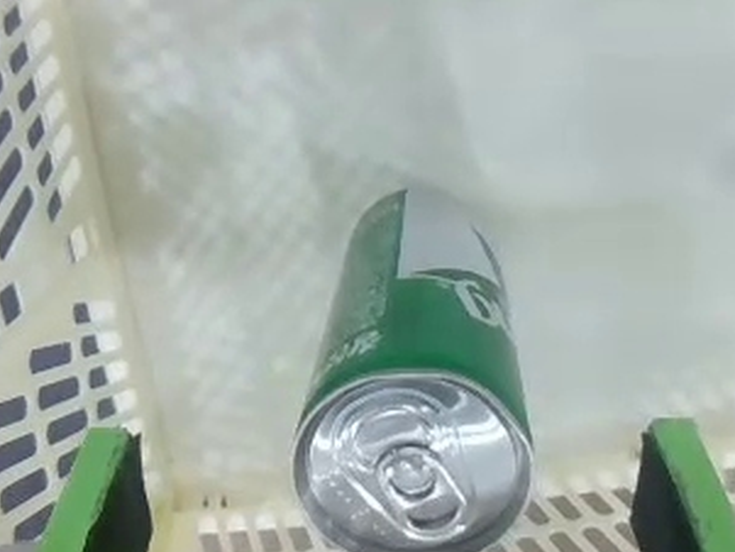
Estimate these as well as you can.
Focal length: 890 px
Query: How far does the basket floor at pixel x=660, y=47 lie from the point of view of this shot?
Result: 0.277 meters.
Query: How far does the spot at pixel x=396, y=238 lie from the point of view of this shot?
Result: 0.252 meters.
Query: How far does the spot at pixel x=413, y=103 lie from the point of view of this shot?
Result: 0.288 meters.
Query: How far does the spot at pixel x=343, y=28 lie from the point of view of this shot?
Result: 0.280 meters.
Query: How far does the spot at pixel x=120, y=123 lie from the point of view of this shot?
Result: 0.293 meters.
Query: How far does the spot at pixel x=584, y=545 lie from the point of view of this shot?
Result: 0.280 meters.
